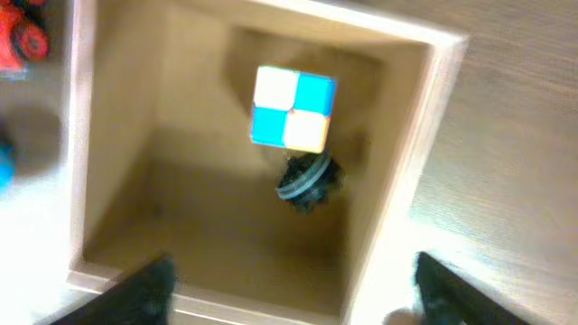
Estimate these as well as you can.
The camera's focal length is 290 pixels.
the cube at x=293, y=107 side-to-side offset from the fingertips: Right: 0.4 cm.
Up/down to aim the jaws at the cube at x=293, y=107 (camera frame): Up.
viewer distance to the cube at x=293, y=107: 20.0 cm.
